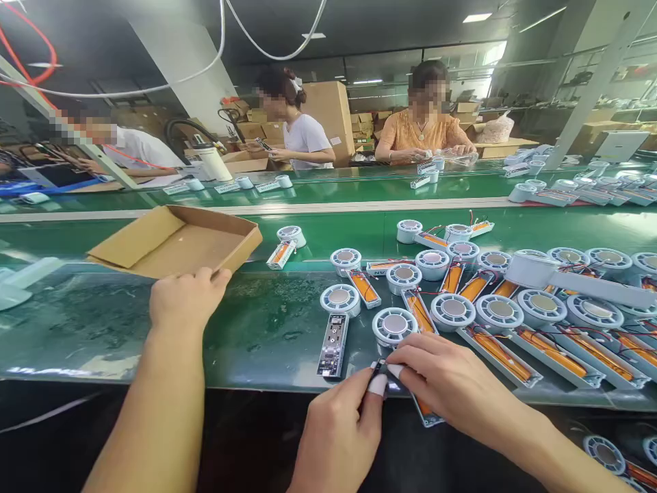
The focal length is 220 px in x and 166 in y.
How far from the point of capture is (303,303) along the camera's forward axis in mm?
407

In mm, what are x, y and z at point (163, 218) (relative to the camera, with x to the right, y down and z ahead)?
(-352, -80, 562)

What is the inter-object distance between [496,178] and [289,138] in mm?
1354

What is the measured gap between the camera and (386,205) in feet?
3.73

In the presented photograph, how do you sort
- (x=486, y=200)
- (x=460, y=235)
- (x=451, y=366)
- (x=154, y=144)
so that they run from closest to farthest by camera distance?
1. (x=451, y=366)
2. (x=460, y=235)
3. (x=486, y=200)
4. (x=154, y=144)

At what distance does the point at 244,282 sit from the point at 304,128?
49.50 inches

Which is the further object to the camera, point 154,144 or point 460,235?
point 154,144

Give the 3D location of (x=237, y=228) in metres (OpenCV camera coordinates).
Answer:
(-0.210, -0.056, 0.577)

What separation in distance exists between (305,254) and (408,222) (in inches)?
11.77

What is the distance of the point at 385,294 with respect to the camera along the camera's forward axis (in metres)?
0.40

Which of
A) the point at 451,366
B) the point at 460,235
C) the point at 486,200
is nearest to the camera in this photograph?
the point at 451,366

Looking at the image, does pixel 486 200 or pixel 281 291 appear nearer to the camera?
pixel 281 291

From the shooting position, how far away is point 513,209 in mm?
637

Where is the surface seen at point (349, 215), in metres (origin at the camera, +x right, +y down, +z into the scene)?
(0.135, -0.250, 1.308)

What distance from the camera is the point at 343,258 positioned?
0.41 m

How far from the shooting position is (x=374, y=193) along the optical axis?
148.8 centimetres

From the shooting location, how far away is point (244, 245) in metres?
0.50

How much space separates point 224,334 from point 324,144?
136.4 cm

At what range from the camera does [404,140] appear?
105.8cm

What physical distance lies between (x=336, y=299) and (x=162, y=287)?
0.856 feet

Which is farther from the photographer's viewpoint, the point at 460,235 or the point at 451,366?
the point at 460,235

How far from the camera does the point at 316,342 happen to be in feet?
1.10

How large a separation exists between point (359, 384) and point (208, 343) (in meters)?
0.28
